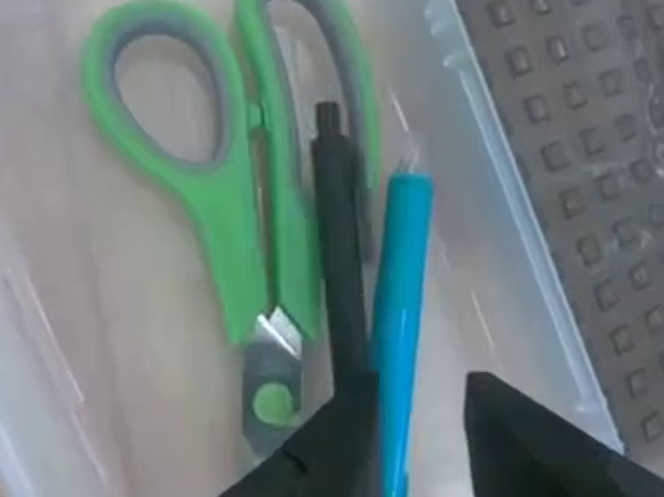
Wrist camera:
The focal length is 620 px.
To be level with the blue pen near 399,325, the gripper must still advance 56mm.
